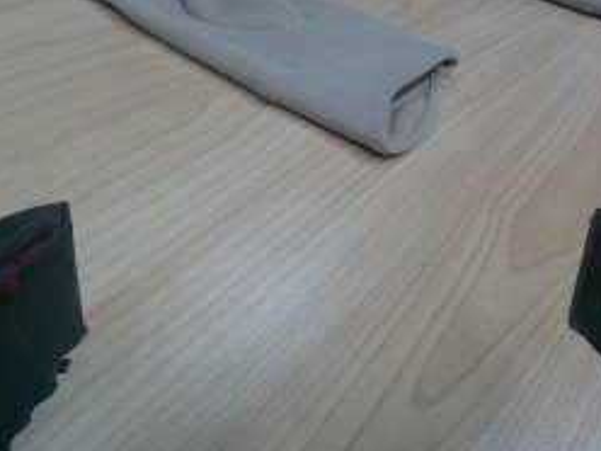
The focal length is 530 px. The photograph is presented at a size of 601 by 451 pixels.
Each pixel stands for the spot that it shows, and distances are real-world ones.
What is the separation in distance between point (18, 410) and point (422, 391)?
0.10 metres

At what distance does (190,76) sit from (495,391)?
17.4cm

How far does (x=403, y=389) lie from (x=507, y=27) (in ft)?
0.77

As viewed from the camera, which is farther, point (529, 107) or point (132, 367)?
point (529, 107)

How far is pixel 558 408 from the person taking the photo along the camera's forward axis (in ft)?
0.45

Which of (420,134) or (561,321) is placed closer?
(561,321)

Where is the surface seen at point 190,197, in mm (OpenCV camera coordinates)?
(-37, -9, 176)

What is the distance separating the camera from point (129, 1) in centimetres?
26.1

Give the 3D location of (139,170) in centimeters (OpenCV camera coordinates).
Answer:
(-5.7, -1.9, 18.3)

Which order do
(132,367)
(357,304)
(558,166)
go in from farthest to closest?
(558,166) → (357,304) → (132,367)

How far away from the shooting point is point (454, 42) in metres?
0.27

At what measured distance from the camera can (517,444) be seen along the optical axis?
0.13 meters

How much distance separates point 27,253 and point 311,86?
7.06 inches

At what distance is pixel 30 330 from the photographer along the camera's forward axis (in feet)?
0.23

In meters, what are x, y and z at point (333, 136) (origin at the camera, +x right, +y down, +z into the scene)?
(0.013, -0.035, 0.209)

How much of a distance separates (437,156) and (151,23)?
153mm

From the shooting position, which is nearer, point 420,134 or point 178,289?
point 178,289

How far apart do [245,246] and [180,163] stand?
0.05 meters

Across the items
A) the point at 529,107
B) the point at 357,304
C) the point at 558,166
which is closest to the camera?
the point at 357,304

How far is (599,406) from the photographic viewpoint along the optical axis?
0.14 m

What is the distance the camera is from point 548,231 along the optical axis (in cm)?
18.0

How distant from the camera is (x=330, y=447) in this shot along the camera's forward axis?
123 mm

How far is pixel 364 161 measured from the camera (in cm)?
19.8
